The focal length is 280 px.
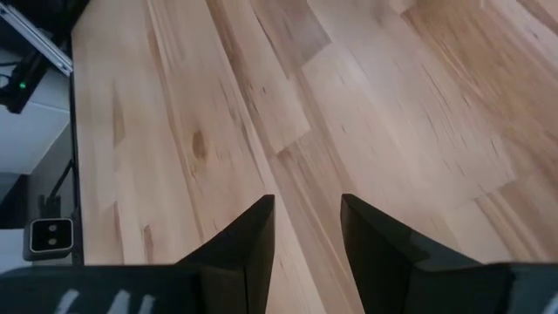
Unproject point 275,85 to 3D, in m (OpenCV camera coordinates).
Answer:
(-0.006, -0.059, 0.232)

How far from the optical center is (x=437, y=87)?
0.163 m

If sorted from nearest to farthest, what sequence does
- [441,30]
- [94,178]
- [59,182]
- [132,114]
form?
1. [441,30]
2. [132,114]
3. [94,178]
4. [59,182]

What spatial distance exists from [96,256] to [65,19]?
48.4 centimetres

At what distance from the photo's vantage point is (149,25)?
378mm

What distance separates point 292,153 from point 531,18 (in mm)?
153

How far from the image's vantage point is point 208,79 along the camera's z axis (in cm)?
28.4

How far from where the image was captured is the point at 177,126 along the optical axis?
0.300 m

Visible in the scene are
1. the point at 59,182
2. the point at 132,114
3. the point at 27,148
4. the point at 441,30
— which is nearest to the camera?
the point at 441,30

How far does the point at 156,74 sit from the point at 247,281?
34.8cm

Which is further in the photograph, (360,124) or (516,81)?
(360,124)

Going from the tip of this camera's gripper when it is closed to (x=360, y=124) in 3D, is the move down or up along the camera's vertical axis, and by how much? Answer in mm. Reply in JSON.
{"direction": "up", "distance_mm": 40}

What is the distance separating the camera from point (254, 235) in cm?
7.1

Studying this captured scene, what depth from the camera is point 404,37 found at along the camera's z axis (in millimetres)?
179

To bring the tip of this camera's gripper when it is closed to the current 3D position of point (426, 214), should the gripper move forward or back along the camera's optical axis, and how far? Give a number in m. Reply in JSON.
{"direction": "forward", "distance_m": 0.045}

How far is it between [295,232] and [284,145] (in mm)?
65

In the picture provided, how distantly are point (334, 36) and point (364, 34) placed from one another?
0.023 meters

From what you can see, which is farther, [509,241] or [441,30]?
[441,30]

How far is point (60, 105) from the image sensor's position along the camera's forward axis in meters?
2.730

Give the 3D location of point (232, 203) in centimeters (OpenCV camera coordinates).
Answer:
(-4.3, 3.9, 23.7)

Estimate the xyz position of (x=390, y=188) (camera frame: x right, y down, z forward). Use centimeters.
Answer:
(6.3, 1.9, 16.8)

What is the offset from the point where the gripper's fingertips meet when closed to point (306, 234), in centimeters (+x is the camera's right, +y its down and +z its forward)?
(0.5, 3.4, 8.4)

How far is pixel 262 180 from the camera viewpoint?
0.223 metres

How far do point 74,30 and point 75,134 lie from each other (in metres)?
0.246

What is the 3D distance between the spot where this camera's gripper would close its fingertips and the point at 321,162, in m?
0.090

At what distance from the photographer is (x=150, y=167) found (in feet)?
1.040
